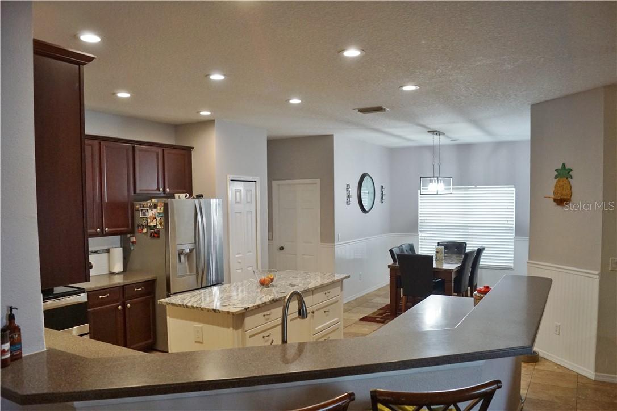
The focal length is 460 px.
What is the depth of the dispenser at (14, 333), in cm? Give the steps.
Edge pixels: (12, 306), (17, 360)
True size ≈ 23.8 cm
Size in the image = √((17 - 12)² + (360 - 306)²) = 54 px
Distance from the camera = focal length × true size / size in the image = 460 × 23.8 / 54 = 202.7 cm
